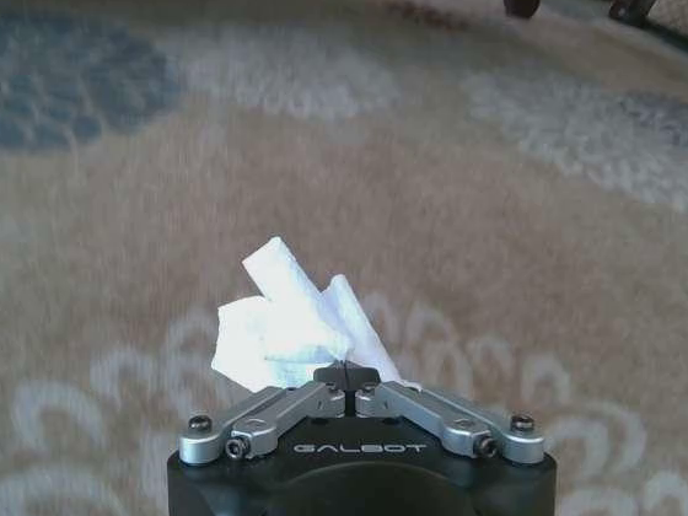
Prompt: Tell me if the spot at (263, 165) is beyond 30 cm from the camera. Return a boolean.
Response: true

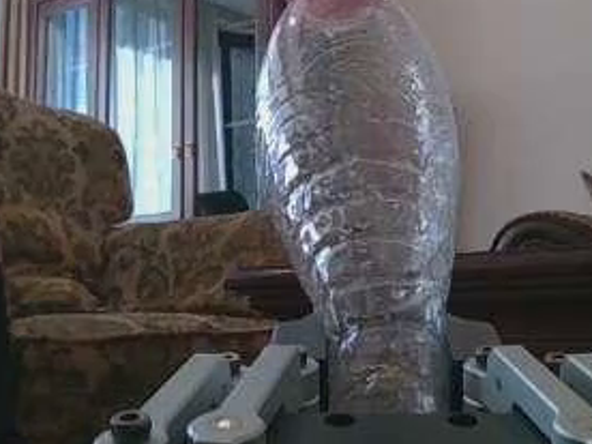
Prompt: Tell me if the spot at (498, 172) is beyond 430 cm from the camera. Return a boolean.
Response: false

